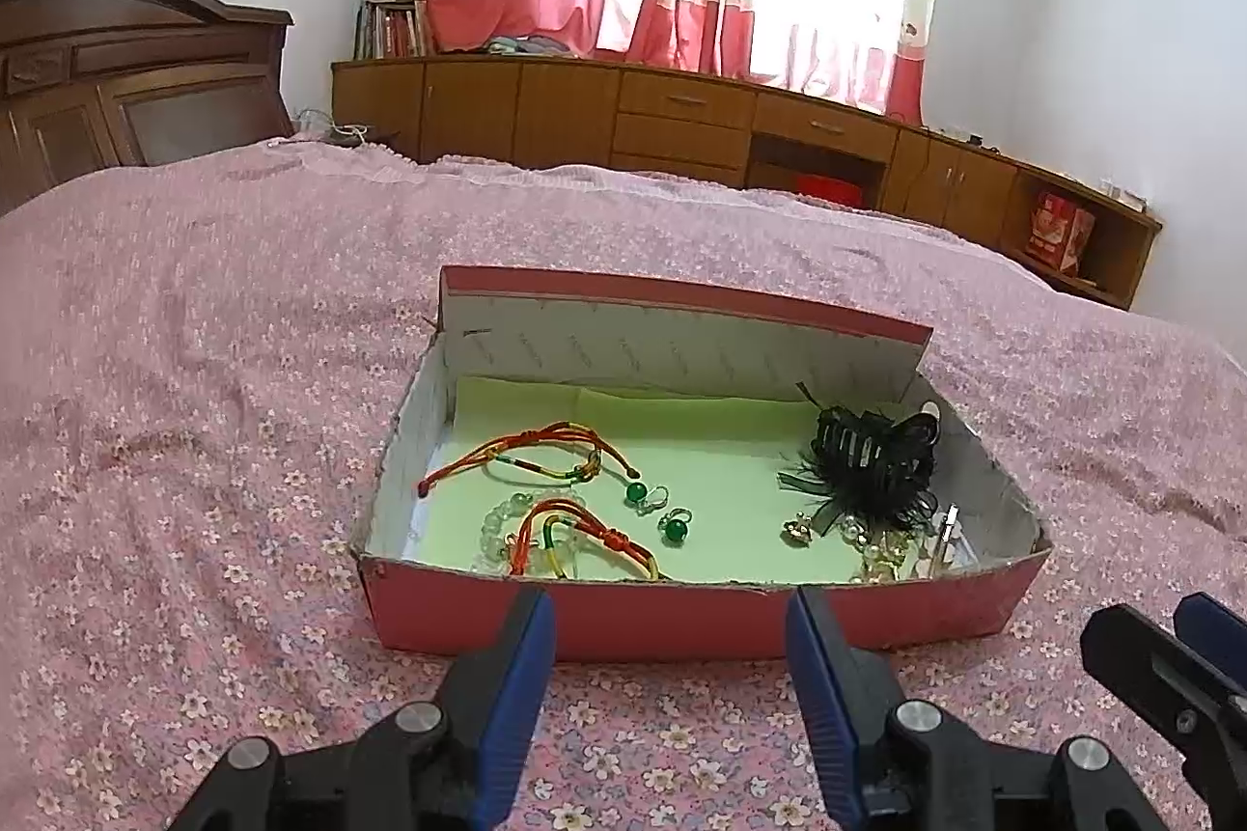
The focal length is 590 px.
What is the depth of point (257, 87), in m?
1.121
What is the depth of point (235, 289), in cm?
39.5
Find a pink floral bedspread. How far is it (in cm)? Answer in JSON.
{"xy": [155, 380], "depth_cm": 28.7}
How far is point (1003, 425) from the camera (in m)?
0.384
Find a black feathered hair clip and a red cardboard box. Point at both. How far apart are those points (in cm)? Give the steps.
Black feathered hair clip: at (874, 463), depth: about 28.8 cm
Red cardboard box: at (505, 323), depth: about 28.7 cm
Difference in the image plane: about 20.0 cm
Depth difference = 28.8 - 28.7 = 0.1 cm
Straight-line distance = sqrt(difference in the image plane^2 + depth difference^2) = sqrt(20.0^2 + 0.1^2) = 20.0 cm
